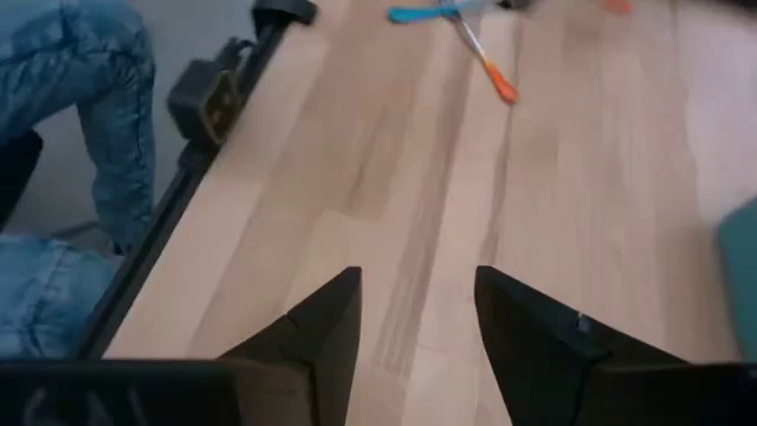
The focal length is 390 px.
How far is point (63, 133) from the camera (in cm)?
105.8
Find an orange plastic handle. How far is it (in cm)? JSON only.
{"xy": [505, 90], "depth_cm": 38.1}
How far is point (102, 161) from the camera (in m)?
0.785
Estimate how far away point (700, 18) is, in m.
0.488
